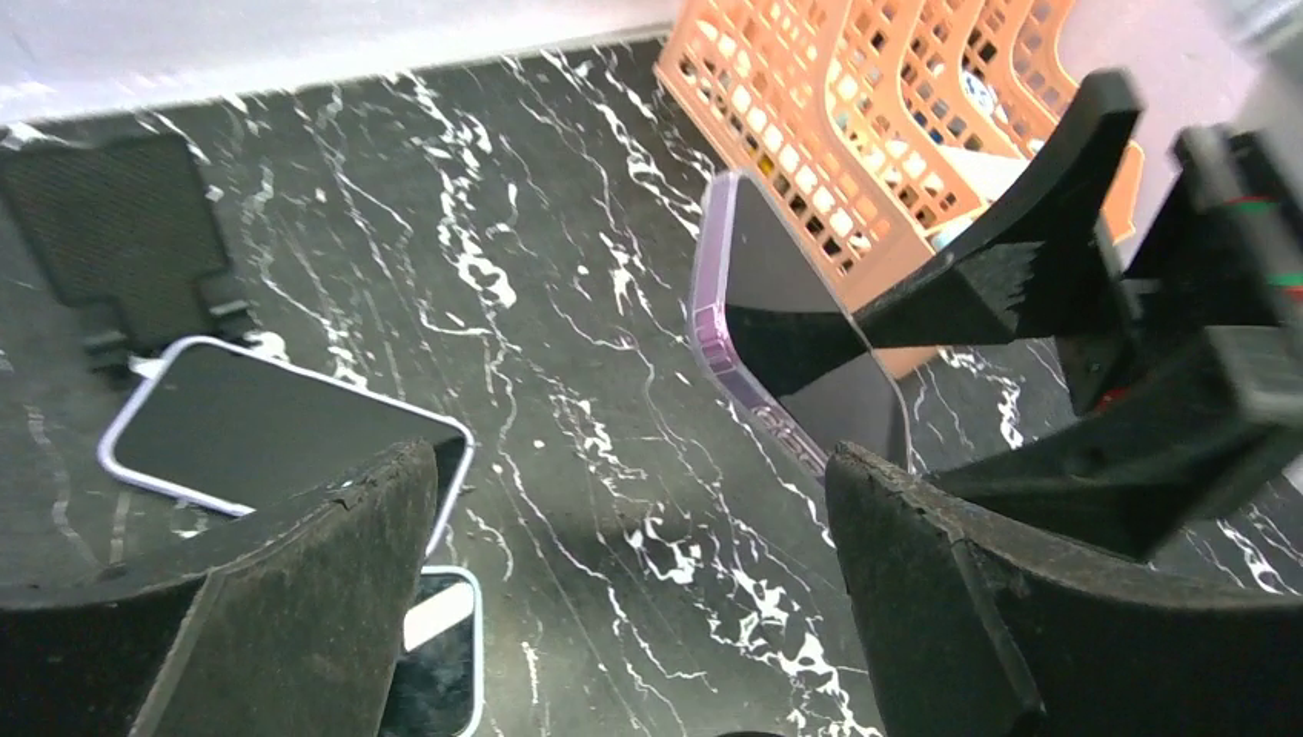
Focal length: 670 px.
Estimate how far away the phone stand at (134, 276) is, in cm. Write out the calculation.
True size ~ 9.4 cm
Endpoints: (85, 145), (162, 349)
Size in pixels = sqrt((162 - 85)**2 + (349 - 145)**2) = 218 px
Distance from the camera = focal length * true size / size in pixels = 670 * 9.4 / 218 = 28.9 cm
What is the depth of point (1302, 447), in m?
0.13
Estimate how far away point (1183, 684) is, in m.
0.05
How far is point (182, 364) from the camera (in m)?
0.32
